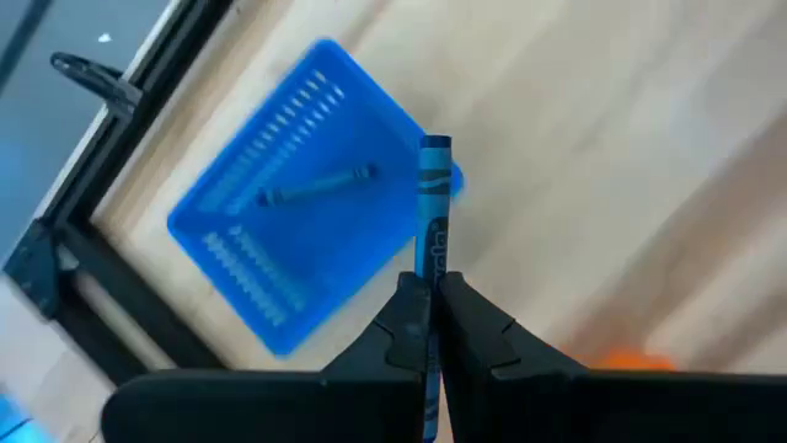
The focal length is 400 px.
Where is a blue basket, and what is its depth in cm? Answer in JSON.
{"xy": [296, 240], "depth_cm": 28.8}
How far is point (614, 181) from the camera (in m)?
0.241
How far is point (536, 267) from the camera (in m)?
0.255
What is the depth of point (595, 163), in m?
0.242
